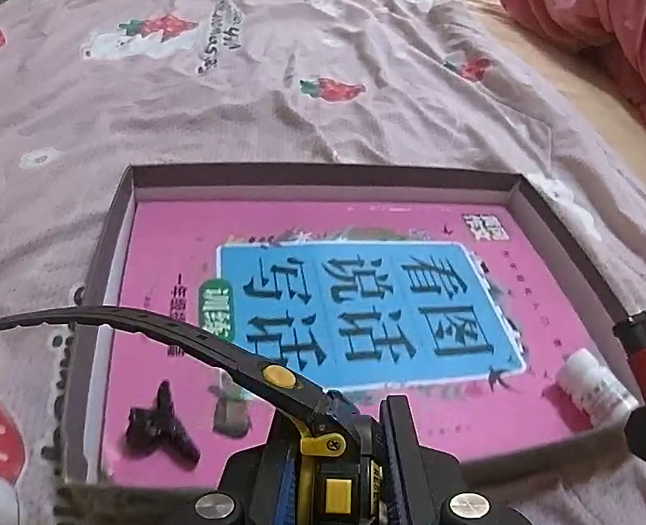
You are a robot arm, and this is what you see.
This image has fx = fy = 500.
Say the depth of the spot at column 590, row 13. 745mm.
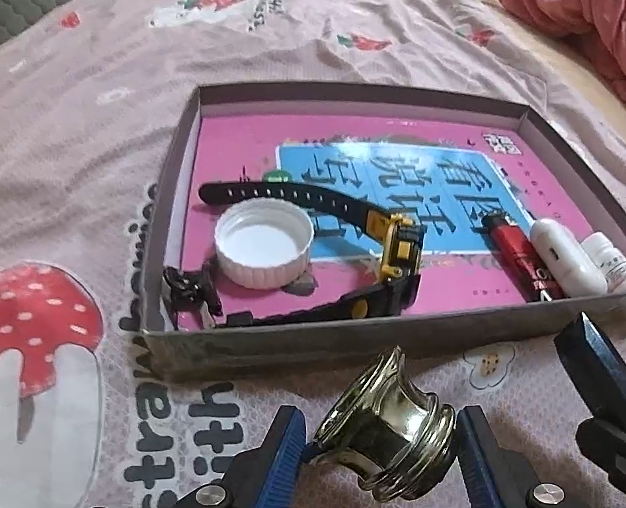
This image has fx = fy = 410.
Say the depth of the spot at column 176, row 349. 155mm.
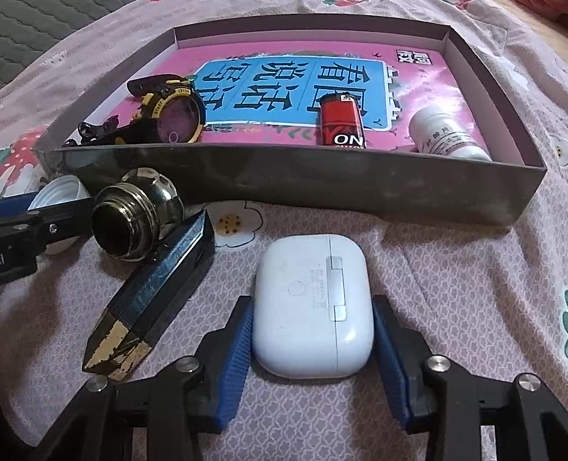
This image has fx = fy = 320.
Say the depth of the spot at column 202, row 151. 131mm.
